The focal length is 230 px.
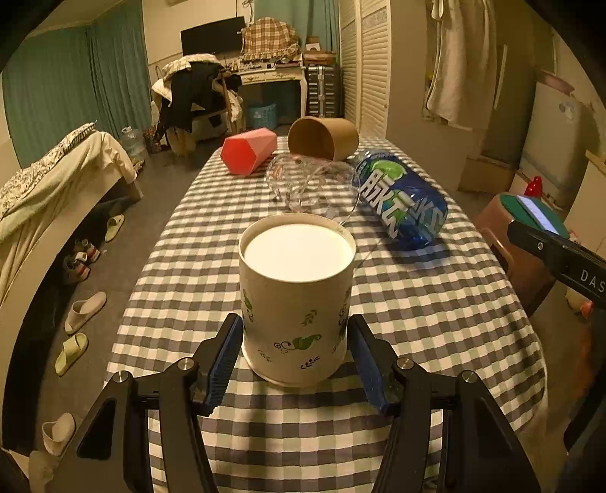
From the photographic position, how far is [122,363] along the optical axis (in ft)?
0.456

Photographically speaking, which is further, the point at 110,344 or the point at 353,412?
the point at 110,344

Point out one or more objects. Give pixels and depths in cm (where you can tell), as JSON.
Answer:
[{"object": "pink hexagonal cup", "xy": [248, 155], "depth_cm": 31.8}, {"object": "clear glass bowl", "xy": [313, 185]}, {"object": "counter", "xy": [436, 315], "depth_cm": 15.8}, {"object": "blue bottle", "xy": [402, 198], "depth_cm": 17.7}, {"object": "brown paper cup", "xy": [322, 138], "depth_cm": 32.9}]

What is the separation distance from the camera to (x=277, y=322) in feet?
0.321

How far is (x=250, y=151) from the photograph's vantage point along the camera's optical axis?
314mm

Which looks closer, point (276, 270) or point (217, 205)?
point (276, 270)

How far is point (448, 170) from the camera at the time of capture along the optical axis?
117.9 cm

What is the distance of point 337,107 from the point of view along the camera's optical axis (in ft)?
6.290

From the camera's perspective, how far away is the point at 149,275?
0.206m

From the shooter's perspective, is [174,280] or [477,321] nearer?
[477,321]

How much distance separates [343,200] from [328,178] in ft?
0.207

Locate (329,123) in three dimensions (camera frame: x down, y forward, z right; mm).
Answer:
(-193, 287, 50)

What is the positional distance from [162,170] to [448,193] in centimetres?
228.7

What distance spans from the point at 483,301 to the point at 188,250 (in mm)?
297

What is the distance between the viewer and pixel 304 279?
9.0 centimetres

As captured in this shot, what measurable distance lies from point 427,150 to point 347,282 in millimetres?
1419

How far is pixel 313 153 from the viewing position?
13.32 inches

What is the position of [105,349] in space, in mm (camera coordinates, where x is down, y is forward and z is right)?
(346, 631, -729)
